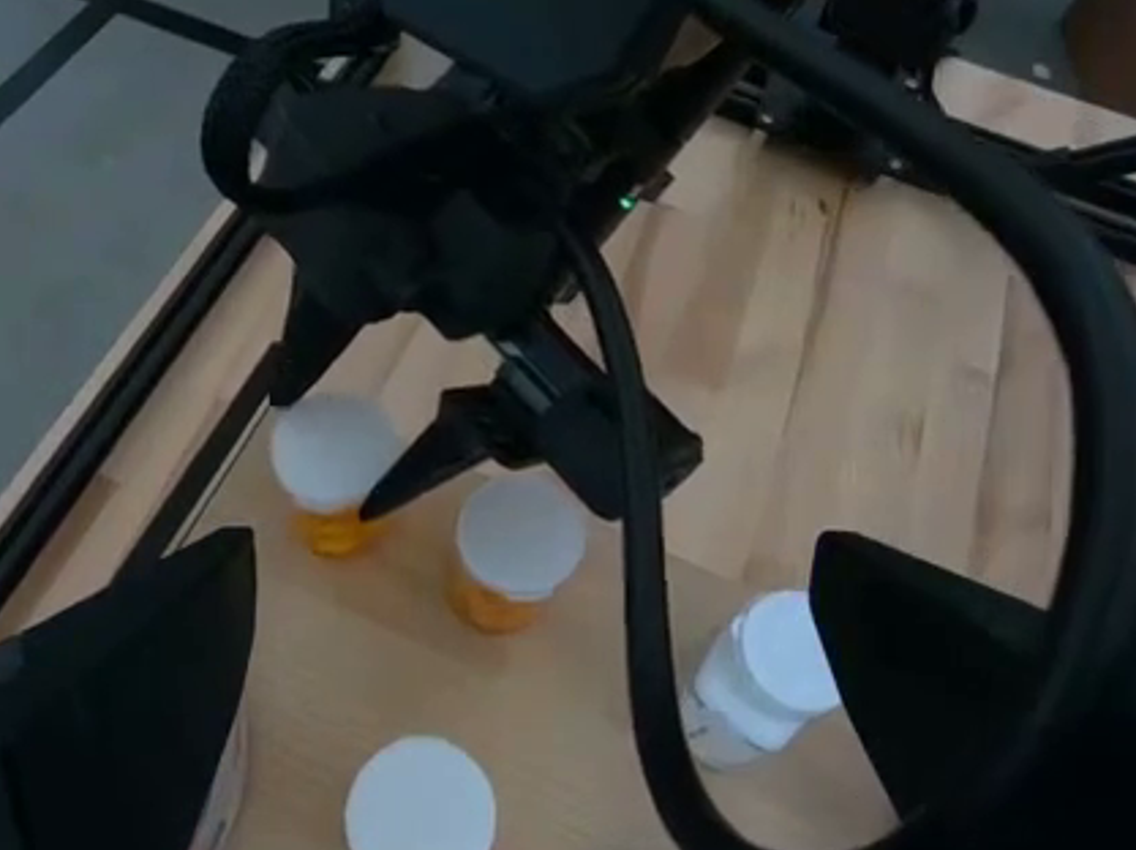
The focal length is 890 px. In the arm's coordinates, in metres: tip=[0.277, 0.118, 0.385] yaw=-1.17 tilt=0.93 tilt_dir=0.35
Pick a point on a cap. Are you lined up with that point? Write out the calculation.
Cap: at (420, 807)
Going straight down, the gripper lands at: (461, 824)
Gap right in the image ≈ -0.012 m
Gap up in the image ≈ 0.004 m
Image right, in the arm's axes = (cos(yaw), sin(yaw)) = (cos(-1.17), sin(-1.17)) = (0.390, -0.921)
Image up, in the arm's axes = (-sin(yaw), cos(yaw)) = (0.921, 0.390)
Move = gap right × image right + gap up × image up = -0.012 × (0.390, -0.921) + 0.004 × (0.921, 0.390) = (-0.001, 0.013) m
Target = tip + move = (0.277, 0.118) + (-0.001, 0.013) = (0.276, 0.131) m
Length of the move = √((-0.001)² + 0.013²) = 0.013 m
Lined up (within 0.02 m)? 0.013 < 0.02, so yes
